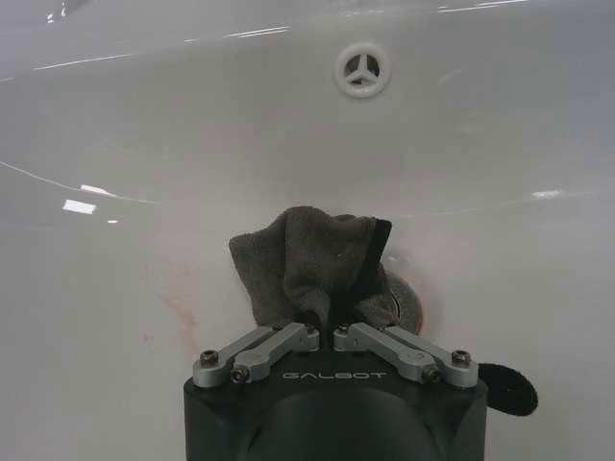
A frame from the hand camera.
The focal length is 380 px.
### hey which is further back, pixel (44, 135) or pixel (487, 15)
pixel (44, 135)

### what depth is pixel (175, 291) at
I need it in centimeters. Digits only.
24.4

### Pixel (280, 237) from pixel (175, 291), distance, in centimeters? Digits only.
9.1

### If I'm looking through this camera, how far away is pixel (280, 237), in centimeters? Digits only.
20.0

